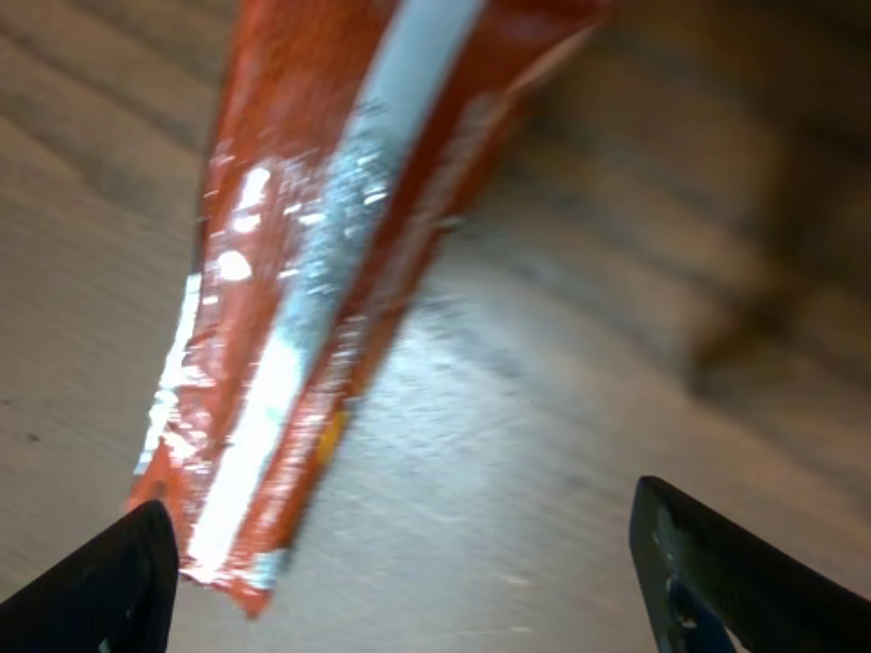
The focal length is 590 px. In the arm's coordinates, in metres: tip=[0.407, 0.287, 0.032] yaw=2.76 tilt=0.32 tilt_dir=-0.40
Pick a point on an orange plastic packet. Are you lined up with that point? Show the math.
Orange plastic packet: at (378, 84)
Going straight down, the gripper lands at: (443, 413)
Gap right in the image ≈ -0.012 m
Gap up in the image ≈ 0.066 m
Image right, in the arm's axes = (cos(yaw), sin(yaw)) = (cos(2.76), sin(2.76)) = (-0.928, 0.372)
Image up, in the arm's axes = (-sin(yaw), cos(yaw)) = (-0.372, -0.928)
Move = gap right × image right + gap up × image up = -0.012 × (-0.928, 0.372) + 0.066 × (-0.372, -0.928) = (-0.013, -0.066) m
Goal = tip + move = (0.407, 0.287) + (-0.013, -0.066) = (0.394, 0.221) m
Length of the move = √((-0.013)² + (-0.066)²) = 0.067 m
Lined up (within 0.02 m)? 0.067 ≥ 0.02, so no
